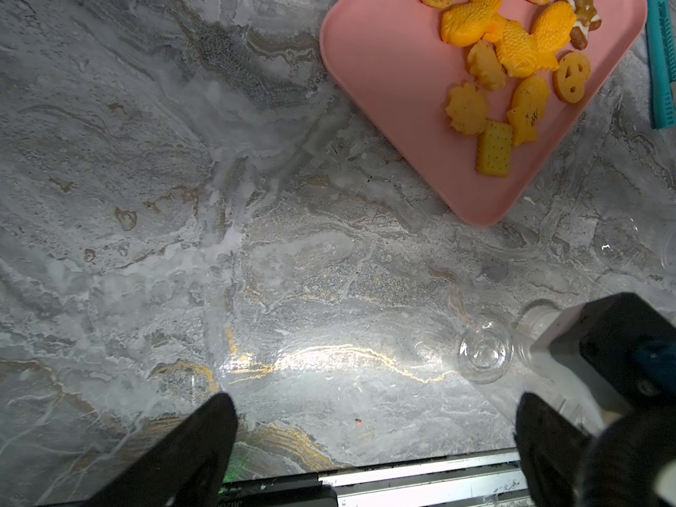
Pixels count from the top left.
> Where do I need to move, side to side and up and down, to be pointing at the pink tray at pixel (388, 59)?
right: 1.0 cm; up: 11.0 cm
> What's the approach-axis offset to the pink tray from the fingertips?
23.2 cm
